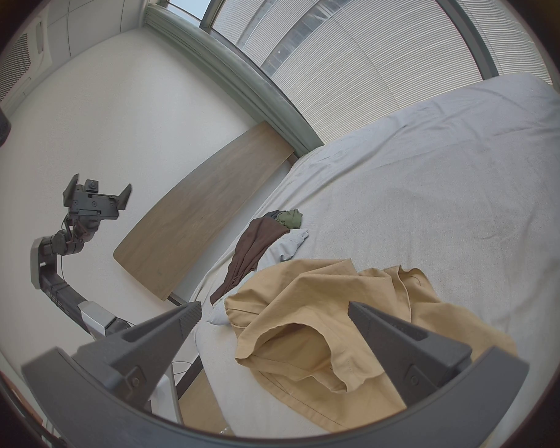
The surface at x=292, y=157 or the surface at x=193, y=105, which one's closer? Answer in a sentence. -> Of the surface at x=193, y=105 and the surface at x=292, y=157, the lower depth value goes to the surface at x=193, y=105.
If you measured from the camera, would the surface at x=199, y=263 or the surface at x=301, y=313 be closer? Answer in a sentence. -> Of the surface at x=199, y=263 and the surface at x=301, y=313, the camera is closer to the surface at x=301, y=313.
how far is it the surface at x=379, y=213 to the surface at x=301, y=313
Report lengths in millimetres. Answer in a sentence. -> Measured point to point, the surface at x=379, y=213 and the surface at x=301, y=313 are 285 mm apart.
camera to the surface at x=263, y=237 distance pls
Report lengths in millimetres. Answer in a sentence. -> Measured from the camera, the surface at x=263, y=237 is 544 mm away.
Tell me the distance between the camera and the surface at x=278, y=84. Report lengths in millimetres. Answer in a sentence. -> The estimated depth of the surface at x=278, y=84 from the camera is 1027 mm.
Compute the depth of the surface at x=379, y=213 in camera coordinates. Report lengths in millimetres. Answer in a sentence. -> Relative to the camera, the surface at x=379, y=213 sits at a depth of 329 mm.
